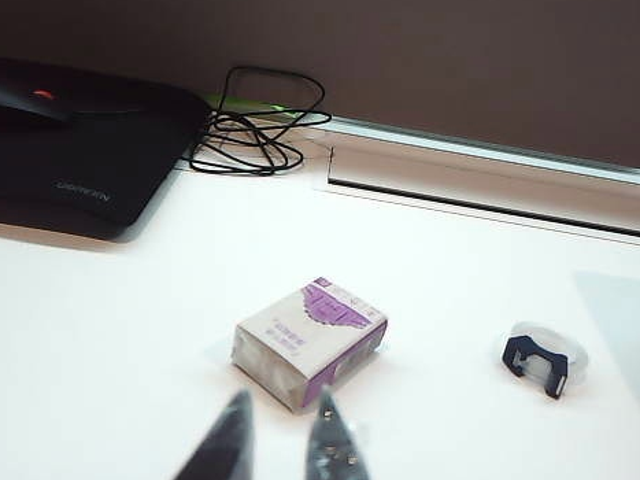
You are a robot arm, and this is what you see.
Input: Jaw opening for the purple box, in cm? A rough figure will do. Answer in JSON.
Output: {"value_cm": 8}
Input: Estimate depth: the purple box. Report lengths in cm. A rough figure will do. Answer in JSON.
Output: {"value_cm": 34}
